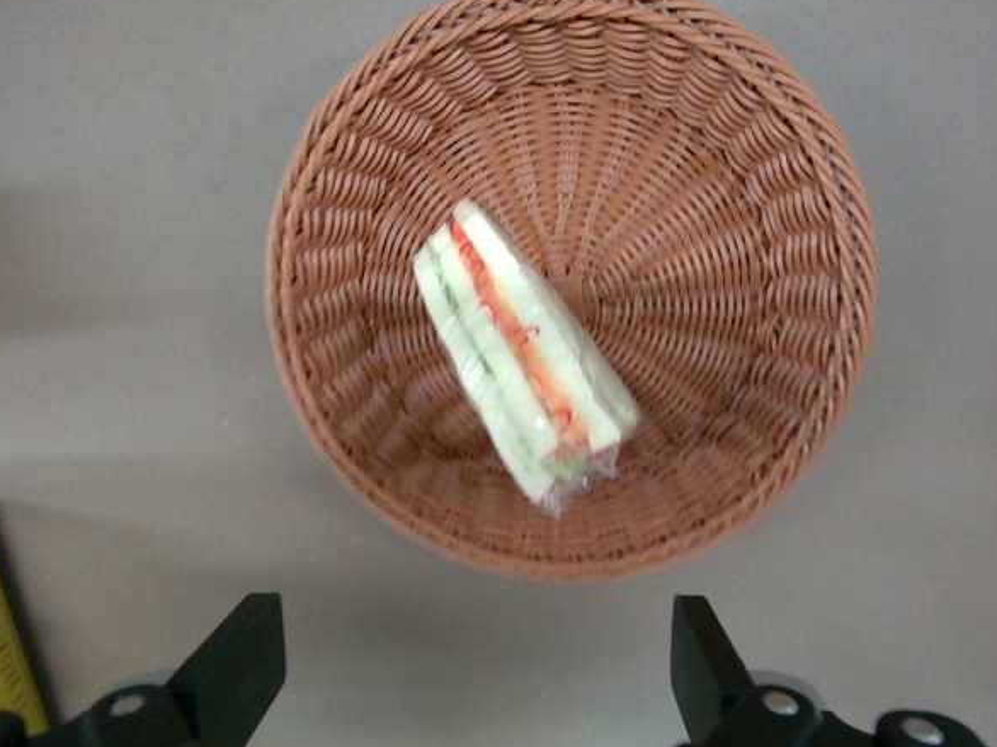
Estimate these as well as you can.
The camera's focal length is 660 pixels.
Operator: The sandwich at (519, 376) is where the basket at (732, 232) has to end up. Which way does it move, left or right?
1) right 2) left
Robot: 2
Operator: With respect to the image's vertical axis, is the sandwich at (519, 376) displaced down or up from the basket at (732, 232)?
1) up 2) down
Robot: 2
